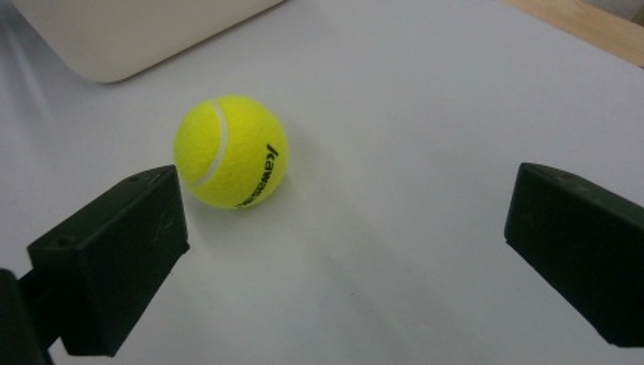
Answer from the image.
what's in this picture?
A yellow tennis ball on a white surface between two black gripper fingers, with part of a white container at the top left.
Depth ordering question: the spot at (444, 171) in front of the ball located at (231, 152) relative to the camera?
no
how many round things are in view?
just one
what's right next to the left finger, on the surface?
a yellow tennis ball
